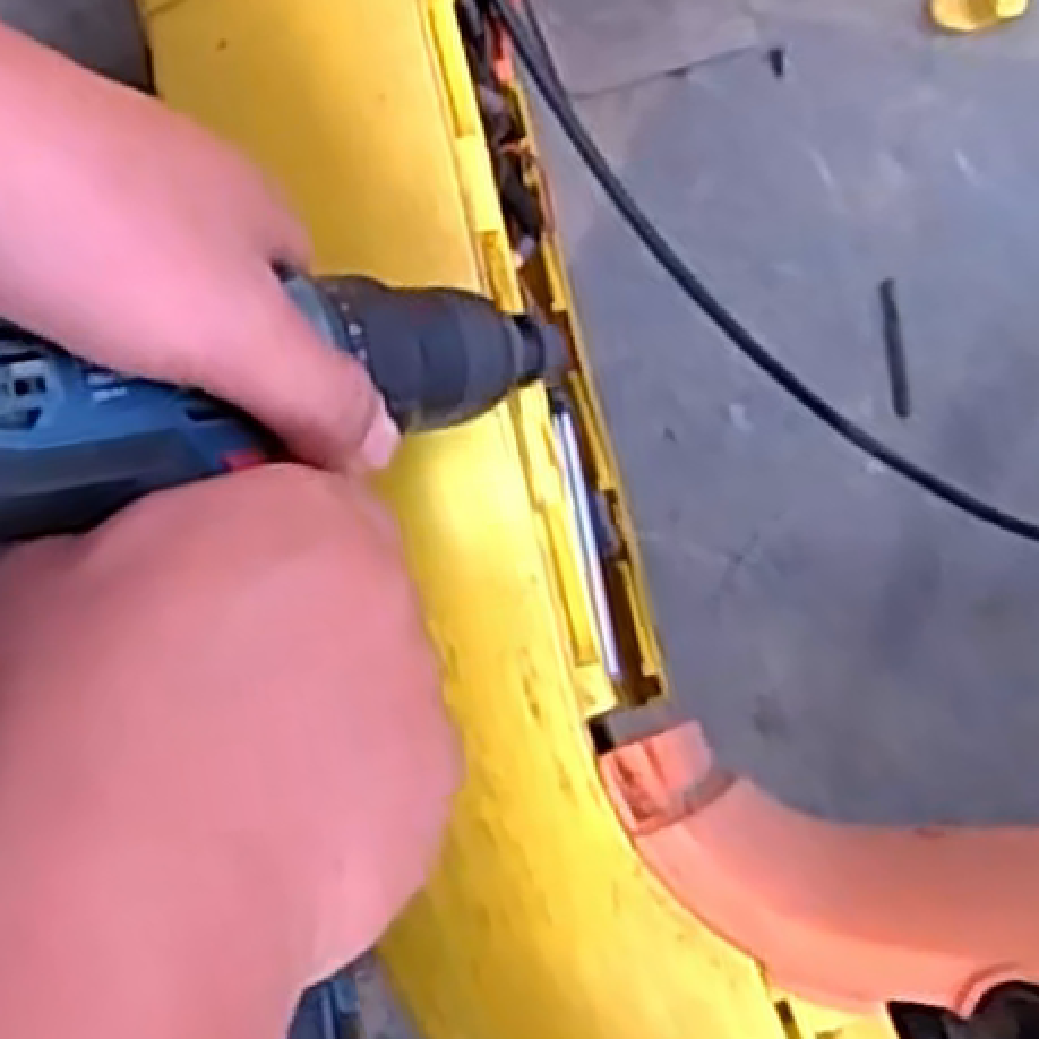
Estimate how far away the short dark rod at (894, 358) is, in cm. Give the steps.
Edge pixels: (885, 277), (903, 421)
Actual size ≈ 6.5 cm
Apparent size = √((903 − 885)² + (421 − 277)²) = 145 px
Focal length ≈ 1640 px
Distance = focal length × actual size ÷ apparent size = 1640 × 6.5 ÷ 145 = 73.5 cm
